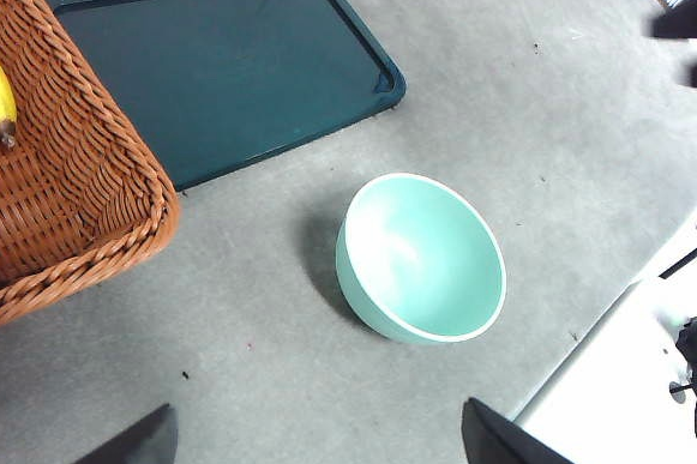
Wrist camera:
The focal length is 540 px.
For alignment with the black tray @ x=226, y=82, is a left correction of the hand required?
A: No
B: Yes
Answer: B: Yes
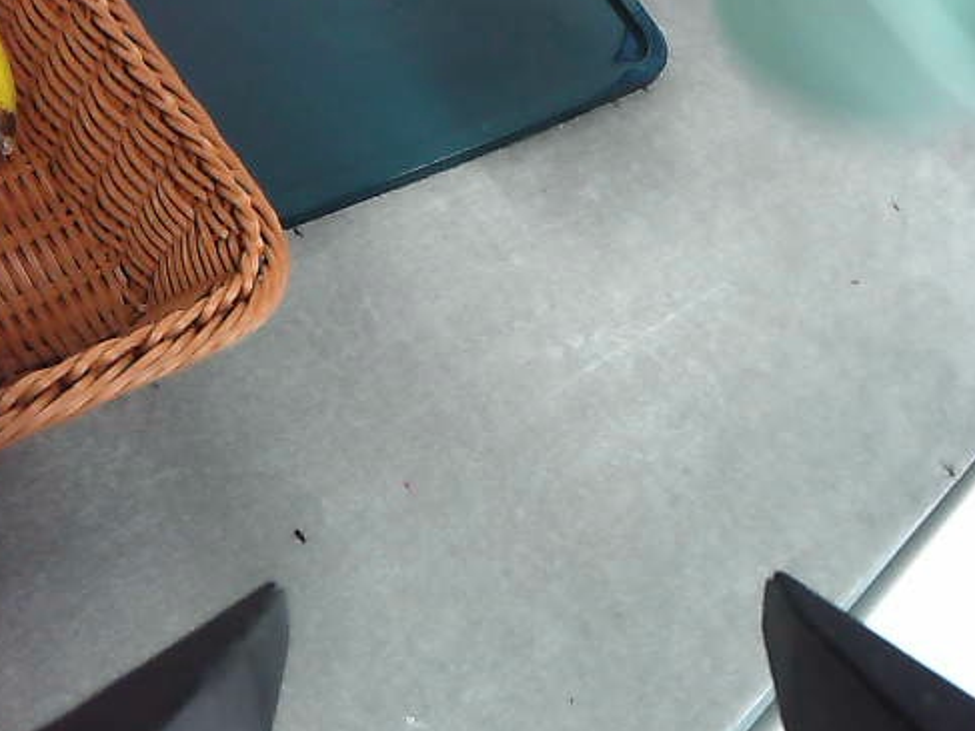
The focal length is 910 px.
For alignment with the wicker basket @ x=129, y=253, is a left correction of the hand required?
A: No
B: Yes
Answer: B: Yes
